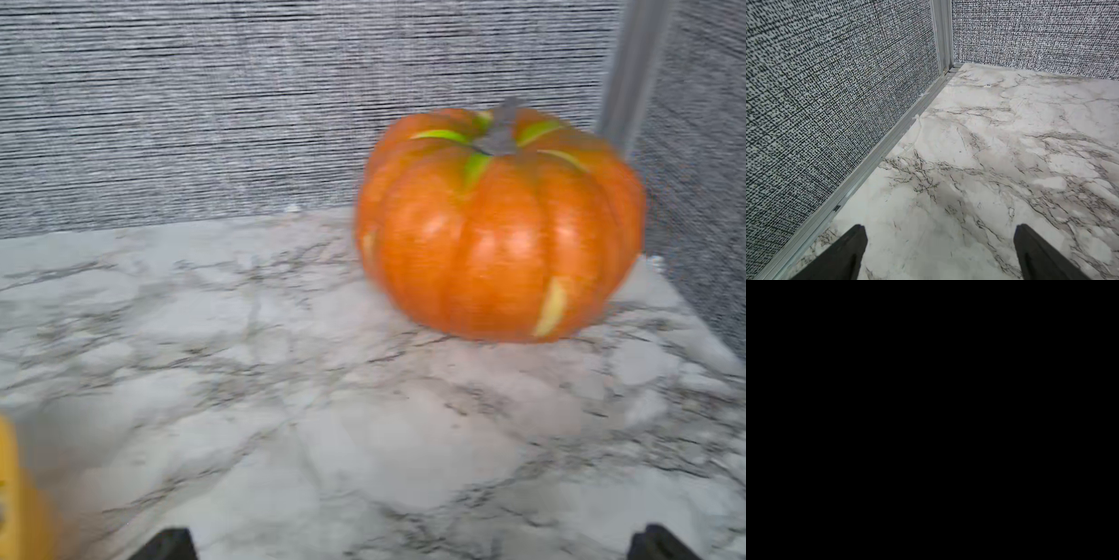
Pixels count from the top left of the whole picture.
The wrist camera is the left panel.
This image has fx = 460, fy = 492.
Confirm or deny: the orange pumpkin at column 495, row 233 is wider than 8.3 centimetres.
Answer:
Yes.
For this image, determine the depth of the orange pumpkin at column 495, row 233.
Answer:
11.4 inches.
